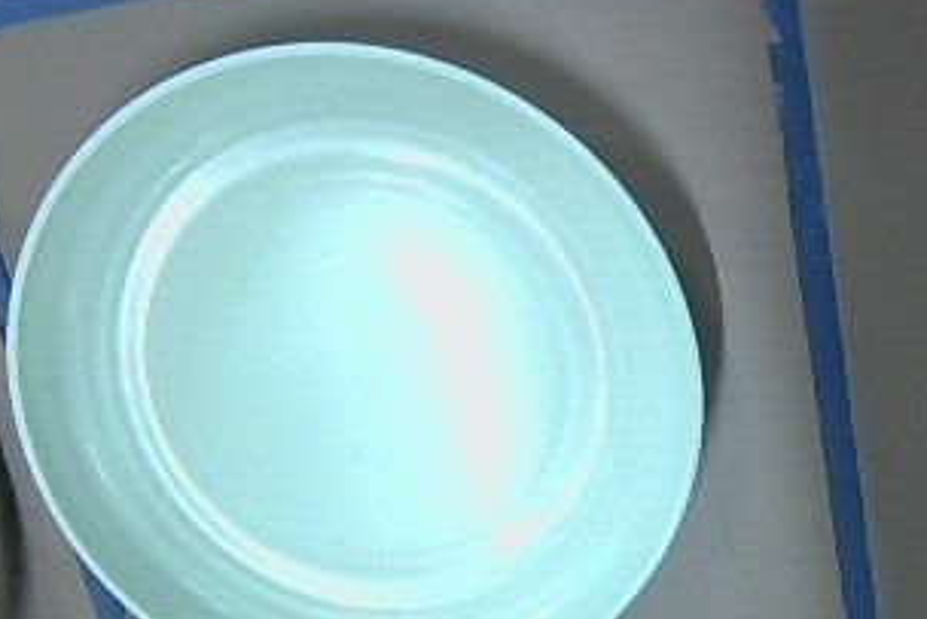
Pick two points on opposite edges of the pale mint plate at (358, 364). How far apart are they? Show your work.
Real size ≈ 19.6 cm
Opposite edges: (10, 376), (699, 376)
Size in pixels = 699 − 10 = 689 px
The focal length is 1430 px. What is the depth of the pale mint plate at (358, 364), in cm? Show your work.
Distance = focal length × real size ÷ size in pixels = 1430 × 19.6 ÷ 689 = 40.7 cm
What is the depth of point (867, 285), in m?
0.404
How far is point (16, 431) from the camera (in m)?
0.439
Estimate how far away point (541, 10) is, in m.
0.382
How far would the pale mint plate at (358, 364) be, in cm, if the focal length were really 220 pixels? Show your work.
Distance = focal length × real size ÷ size in pixels = 220 × 19.6 ÷ 689 = 6.3 cm
